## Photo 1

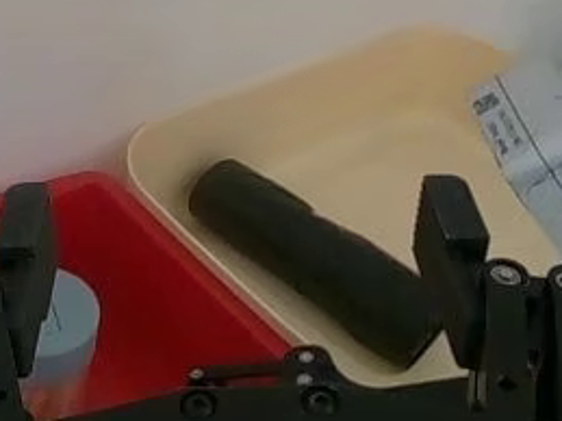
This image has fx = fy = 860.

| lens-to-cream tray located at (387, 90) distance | 681 mm |
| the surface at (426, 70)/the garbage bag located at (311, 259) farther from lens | the surface at (426, 70) |
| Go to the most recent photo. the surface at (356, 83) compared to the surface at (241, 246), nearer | the surface at (241, 246) |
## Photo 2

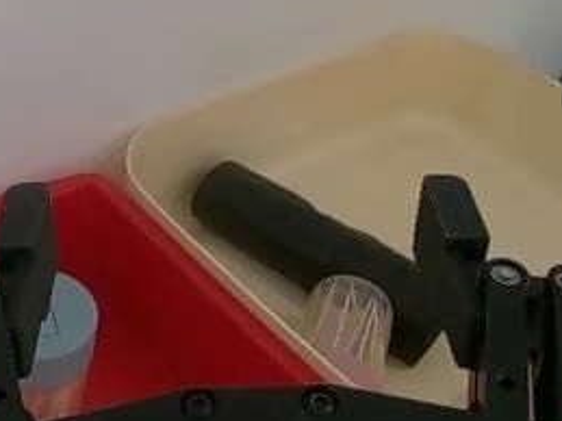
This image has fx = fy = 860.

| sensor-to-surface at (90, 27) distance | 421 mm |
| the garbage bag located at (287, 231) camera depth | 519 mm |
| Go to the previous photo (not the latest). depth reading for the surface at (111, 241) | 457 mm |
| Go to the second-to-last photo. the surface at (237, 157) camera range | 576 mm |
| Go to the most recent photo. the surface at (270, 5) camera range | 521 mm |
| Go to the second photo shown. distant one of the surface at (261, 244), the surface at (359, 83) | the surface at (359, 83) |
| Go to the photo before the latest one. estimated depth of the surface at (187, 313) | 425 mm |
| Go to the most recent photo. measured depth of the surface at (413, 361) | 506 mm |
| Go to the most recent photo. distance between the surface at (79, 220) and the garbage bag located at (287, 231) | 129 mm |
